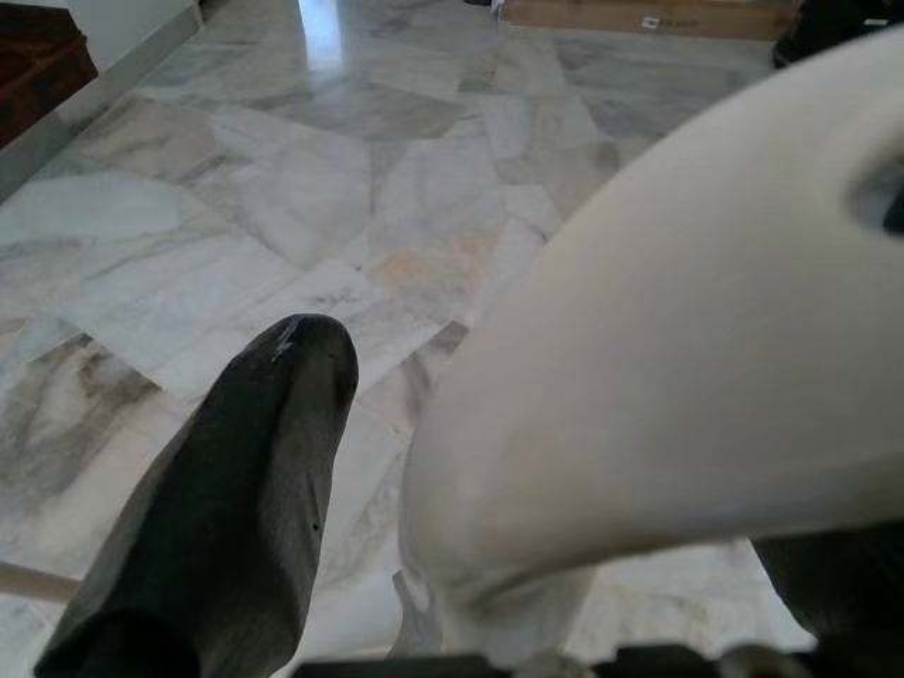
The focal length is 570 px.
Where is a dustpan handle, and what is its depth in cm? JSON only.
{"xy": [678, 367], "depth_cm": 5.1}
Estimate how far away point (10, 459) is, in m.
0.846
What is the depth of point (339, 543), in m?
0.762
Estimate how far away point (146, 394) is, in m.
0.918
